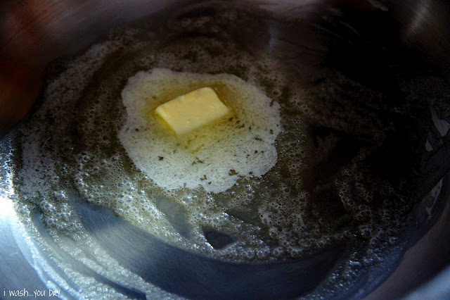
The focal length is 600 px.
Report the longest visible dimension of the butter stick slice. Measure in centimeters.
3.1 centimetres.

